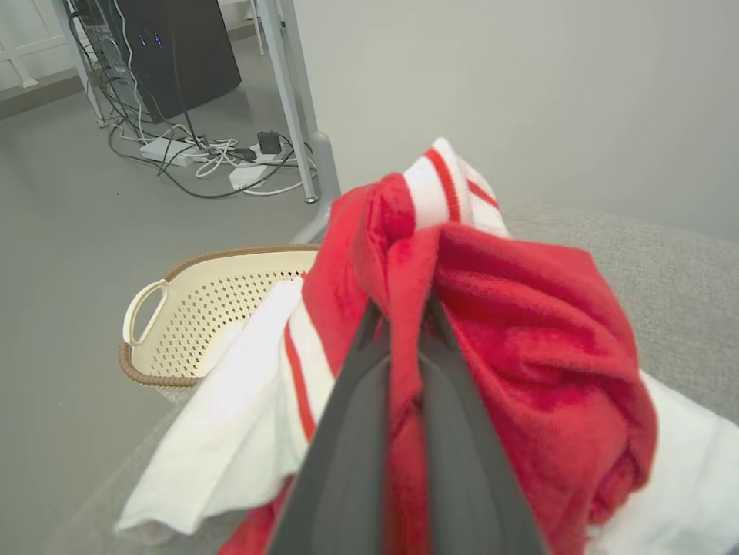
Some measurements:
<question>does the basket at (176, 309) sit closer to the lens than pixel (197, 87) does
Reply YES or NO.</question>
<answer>YES.</answer>
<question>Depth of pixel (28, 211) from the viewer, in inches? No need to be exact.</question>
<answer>46 inches, roughly.</answer>
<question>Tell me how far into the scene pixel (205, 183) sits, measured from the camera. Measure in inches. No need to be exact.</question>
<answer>Its depth is about 44 inches.</answer>
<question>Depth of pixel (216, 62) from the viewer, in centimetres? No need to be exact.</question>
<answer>About 159 centimetres.</answer>
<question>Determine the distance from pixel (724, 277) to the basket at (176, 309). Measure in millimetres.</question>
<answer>645 millimetres</answer>
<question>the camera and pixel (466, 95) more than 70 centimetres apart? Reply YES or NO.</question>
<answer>NO.</answer>
